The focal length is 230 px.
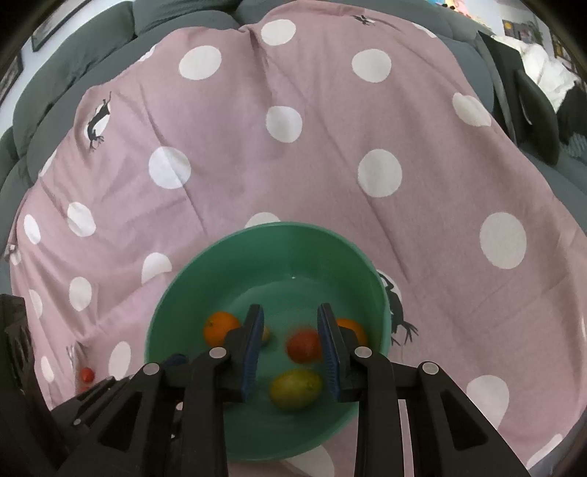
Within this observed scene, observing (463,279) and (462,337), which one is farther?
(463,279)

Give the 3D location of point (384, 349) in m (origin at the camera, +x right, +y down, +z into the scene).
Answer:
(0.053, 0.056, 0.115)

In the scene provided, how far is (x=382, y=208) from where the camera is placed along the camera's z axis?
28.1 centimetres

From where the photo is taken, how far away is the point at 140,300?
0.297 m

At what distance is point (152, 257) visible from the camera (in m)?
0.348

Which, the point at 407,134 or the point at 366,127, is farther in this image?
the point at 366,127

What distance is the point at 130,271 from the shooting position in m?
0.342

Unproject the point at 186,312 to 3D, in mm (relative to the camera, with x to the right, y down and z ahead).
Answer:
(-111, 64, 213)

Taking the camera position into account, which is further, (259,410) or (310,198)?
(310,198)

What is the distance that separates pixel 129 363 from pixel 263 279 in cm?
25.3

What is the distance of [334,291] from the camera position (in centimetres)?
22.2

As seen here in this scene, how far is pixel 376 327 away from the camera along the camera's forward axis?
5.67 inches

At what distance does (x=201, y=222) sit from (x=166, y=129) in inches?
6.41

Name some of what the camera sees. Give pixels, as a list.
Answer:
- grey sofa (73, 55)
- blurred tomato (303, 345)

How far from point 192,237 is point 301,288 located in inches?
8.47

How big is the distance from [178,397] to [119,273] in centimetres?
39.5

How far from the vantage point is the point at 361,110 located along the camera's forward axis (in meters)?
0.276

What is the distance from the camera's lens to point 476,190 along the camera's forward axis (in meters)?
0.206
